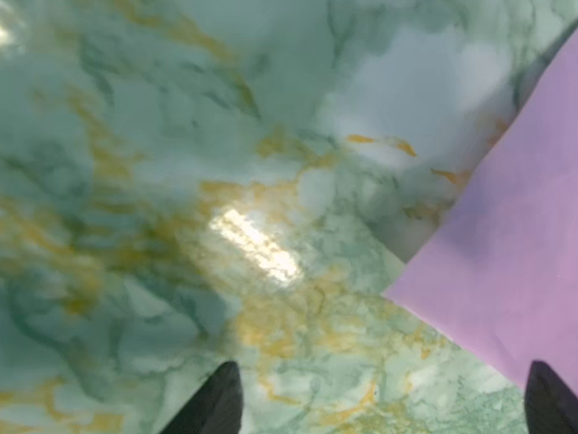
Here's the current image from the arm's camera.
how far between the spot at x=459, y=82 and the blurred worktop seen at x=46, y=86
approx 8.1 cm

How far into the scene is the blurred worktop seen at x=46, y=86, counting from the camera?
The depth is 7.6 cm.

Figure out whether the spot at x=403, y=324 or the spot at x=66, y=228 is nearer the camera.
the spot at x=66, y=228

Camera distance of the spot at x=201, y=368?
The spot at x=201, y=368 sits about 11.7 cm away.

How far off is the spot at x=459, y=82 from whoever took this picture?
Estimated at 9.1 cm.

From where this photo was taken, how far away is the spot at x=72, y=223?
Somewhere near 8.9 cm.

